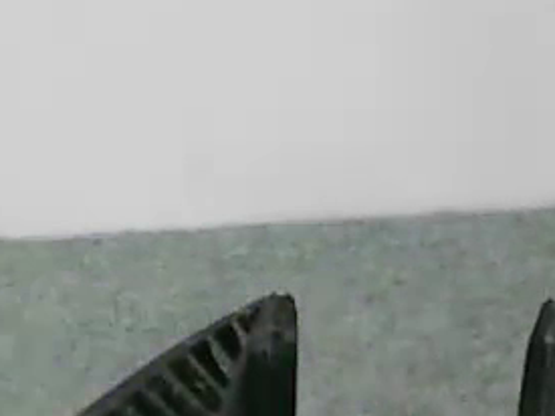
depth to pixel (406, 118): 56.2 cm
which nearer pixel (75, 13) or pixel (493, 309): pixel (493, 309)
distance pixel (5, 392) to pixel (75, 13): 22.3 cm
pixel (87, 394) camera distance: 48.6 cm
